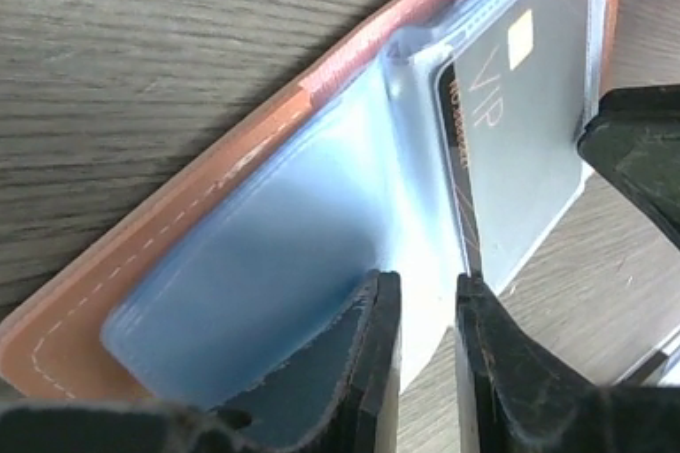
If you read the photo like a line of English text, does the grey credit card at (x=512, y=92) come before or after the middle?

after

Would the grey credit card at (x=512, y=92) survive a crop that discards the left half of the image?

yes

